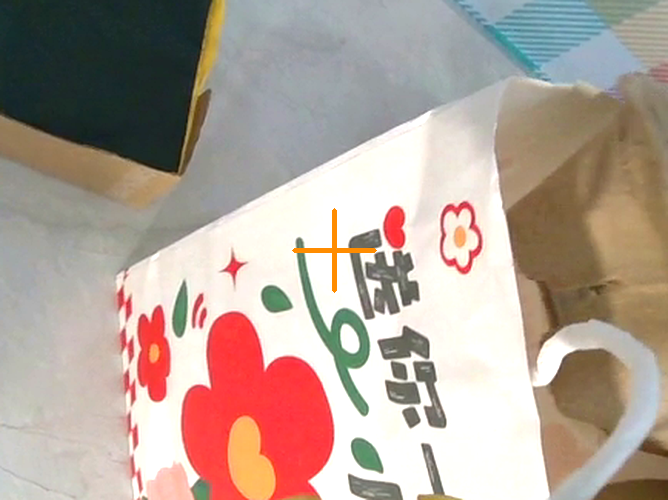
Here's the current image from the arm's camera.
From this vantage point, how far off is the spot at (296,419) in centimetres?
19.7
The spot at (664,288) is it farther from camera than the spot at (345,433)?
Nope
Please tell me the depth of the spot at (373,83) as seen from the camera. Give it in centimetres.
51.4
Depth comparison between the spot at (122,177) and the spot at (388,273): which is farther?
spot at (122,177)
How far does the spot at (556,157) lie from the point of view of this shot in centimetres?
15.9
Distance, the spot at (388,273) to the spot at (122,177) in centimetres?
20.9
